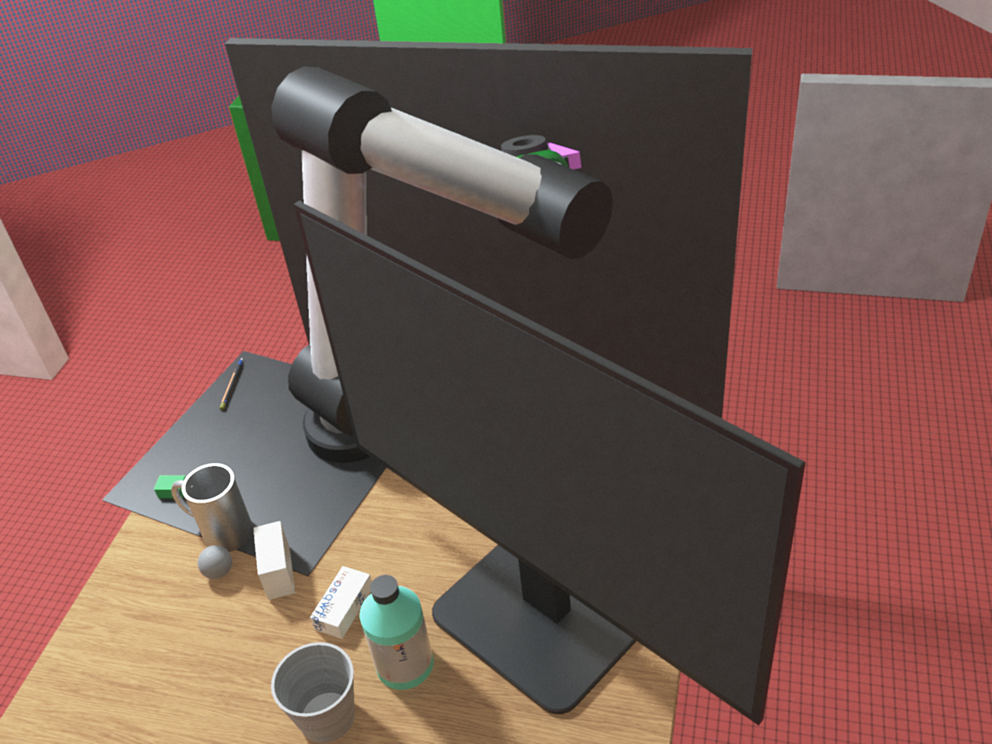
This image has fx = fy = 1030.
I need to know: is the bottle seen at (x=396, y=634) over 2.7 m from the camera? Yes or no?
no

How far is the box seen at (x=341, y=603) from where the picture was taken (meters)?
roughly 1.2 m

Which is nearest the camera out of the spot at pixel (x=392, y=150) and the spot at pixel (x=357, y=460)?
the spot at pixel (x=392, y=150)

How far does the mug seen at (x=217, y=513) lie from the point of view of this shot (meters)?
roughly 1.3 m

